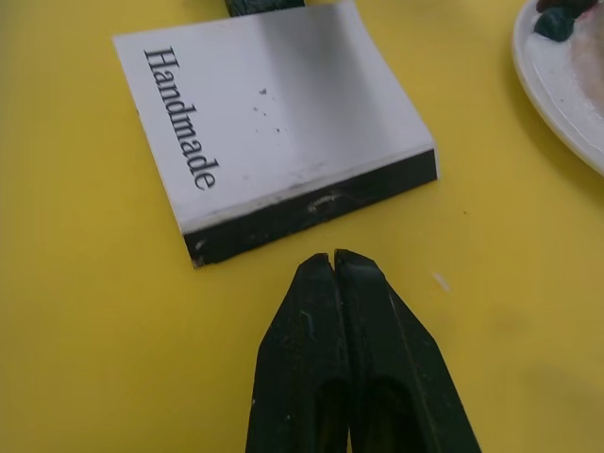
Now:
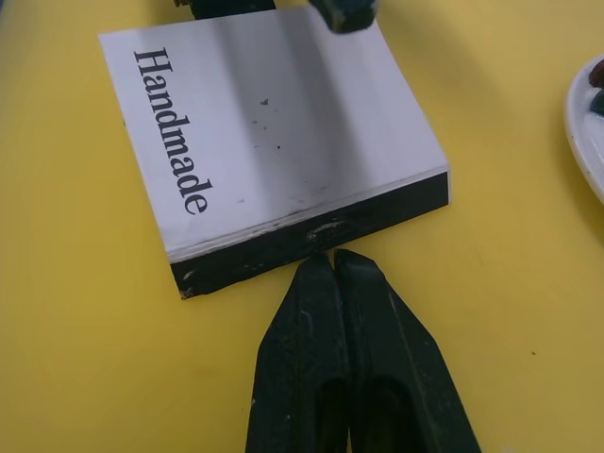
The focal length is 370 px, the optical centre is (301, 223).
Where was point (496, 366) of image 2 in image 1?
[437, 214]
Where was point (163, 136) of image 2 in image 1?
moved
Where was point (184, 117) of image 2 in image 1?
moved
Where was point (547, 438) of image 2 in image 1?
[471, 263]
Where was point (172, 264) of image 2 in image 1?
moved
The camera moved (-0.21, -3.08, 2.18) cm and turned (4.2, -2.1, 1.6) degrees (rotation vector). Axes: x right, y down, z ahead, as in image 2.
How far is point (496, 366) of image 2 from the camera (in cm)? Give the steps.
Same point in image 1: (437, 214)
Lens distortion: small
With the camera's turn undone = (437, 214) rotated by (-4.2, 2.1, -1.6) degrees = (453, 237)
Disparity in y = 237 - 366 = -129 px
Pixels from centre = 237 - 223 = 14 px
Depth = (focal length * move down - pixels from centre * move ahead) / disparity = (370 * (-3.08) - 14 * 2.18) / (-129) = (-1139.6 - 30.52) / (-129) = -1170.12 / (-129) = 9.1 cm
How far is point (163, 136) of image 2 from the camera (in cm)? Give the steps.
Same point in image 1: it moved, so can't triangulate
Depth ≈ 9.3 cm
